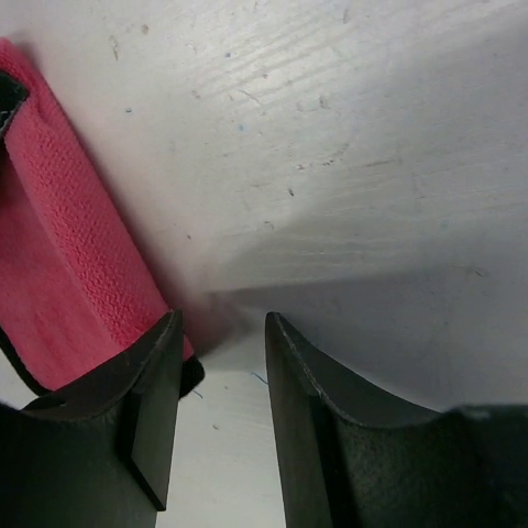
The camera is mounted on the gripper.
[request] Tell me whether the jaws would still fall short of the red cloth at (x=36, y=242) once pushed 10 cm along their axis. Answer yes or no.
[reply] no
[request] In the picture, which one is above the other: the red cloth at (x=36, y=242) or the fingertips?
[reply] the red cloth at (x=36, y=242)
